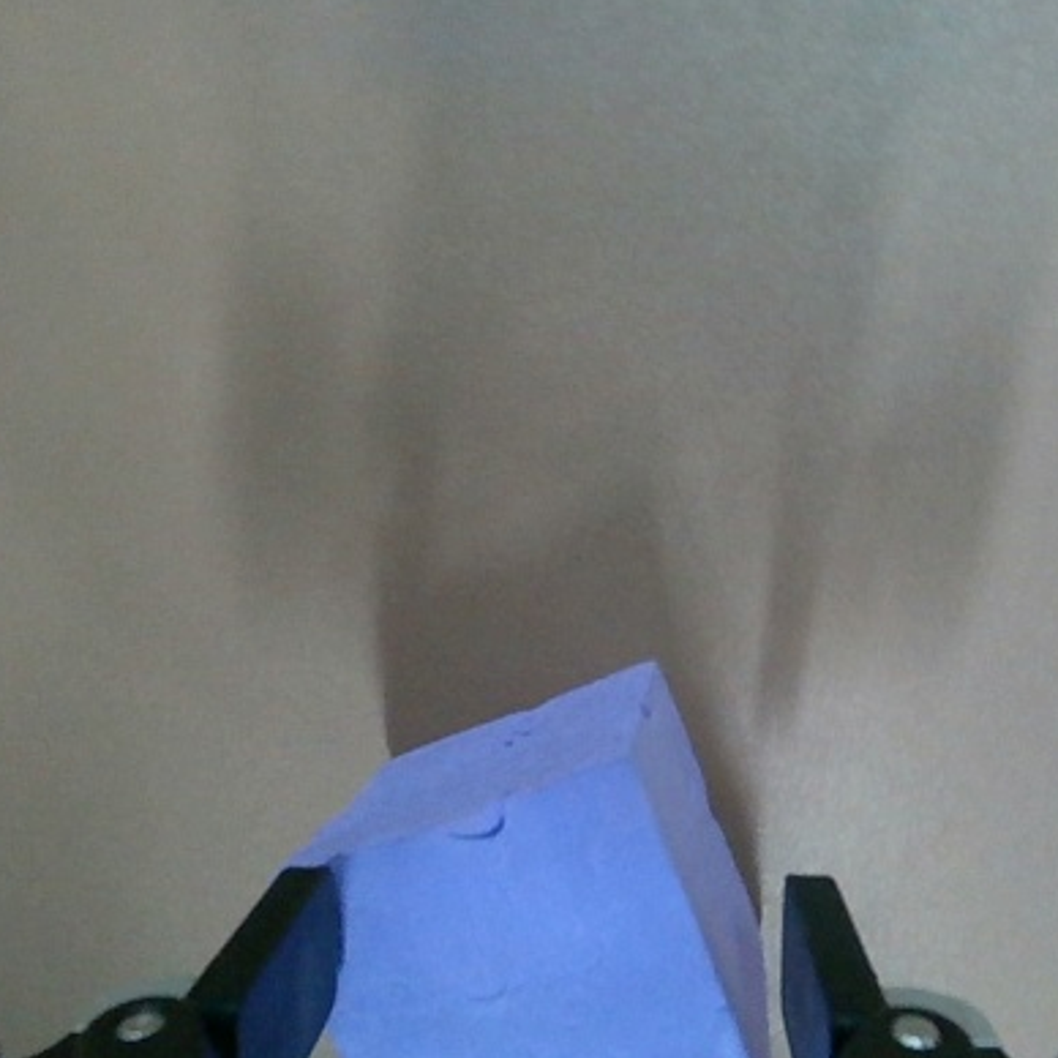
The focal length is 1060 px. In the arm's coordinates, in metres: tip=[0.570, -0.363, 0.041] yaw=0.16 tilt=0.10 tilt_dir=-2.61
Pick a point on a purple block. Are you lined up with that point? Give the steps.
Purple block: pixel (552, 1010)
Going straight down, the gripper lands at: (558, 951)
Gap right in the picture ≈ 0.001 m
Gap up in the picture ≈ -0.002 m
Picture right, in the arm's axes = (cos(yaw), sin(yaw)) = (cos(0.16), sin(0.16)) = (0.987, 0.159)
Picture up, in the arm's axes = (-sin(yaw), cos(yaw)) = (-0.159, 0.987)
Move = gap right × picture right + gap up × picture up = 0.001 × (0.987, 0.159) + (-0.002) × (-0.159, 0.987) = (0.001, -0.002) m
Goal = tip + move = (0.570, -0.363) + (0.001, -0.002) = (0.571, -0.365) m
Distance to move = √(0.001² + (-0.002)²) = 0.002 m
Lined up (within 0.02 m)? 0.002 < 0.02, so yes
